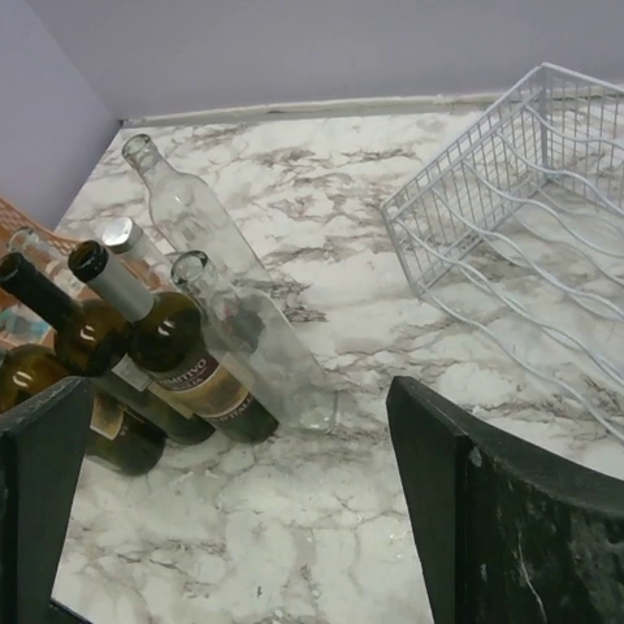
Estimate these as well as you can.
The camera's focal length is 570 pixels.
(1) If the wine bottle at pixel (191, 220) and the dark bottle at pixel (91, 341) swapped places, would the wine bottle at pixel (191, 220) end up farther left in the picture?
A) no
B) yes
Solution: B
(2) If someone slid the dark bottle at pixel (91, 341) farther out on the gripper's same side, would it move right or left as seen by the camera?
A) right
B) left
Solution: B
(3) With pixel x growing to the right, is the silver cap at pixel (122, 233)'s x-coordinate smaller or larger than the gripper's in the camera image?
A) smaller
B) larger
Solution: A
